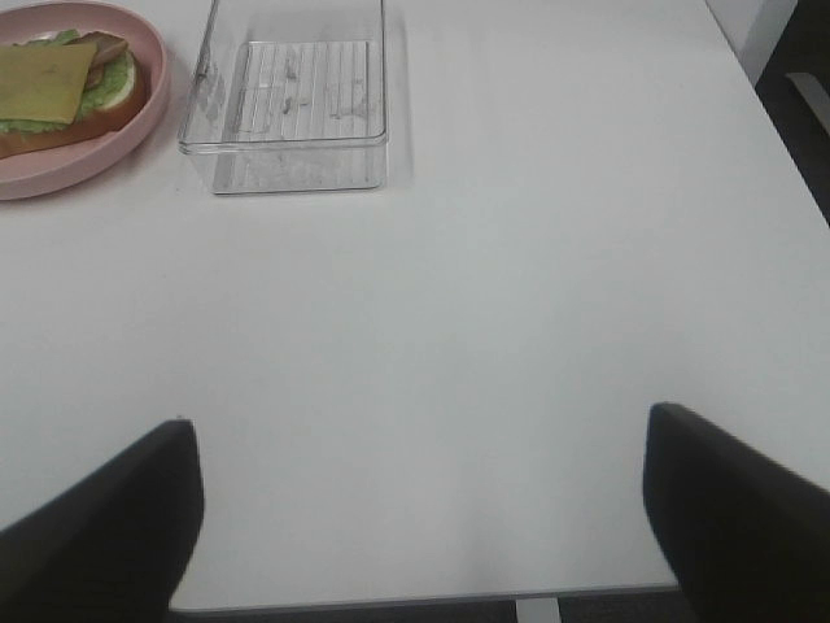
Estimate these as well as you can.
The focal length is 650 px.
Operator: How far above or below the gripper's pointing line is the bread slice in the wrist camera image?
Robot: Up: 0.019 meters
Operator: How far forward until the jaws are level with the bread slice?
Robot: Roughly 0.385 meters
Operator: Does reaching the bread slice mean moving the hand left or right?
Robot: Left
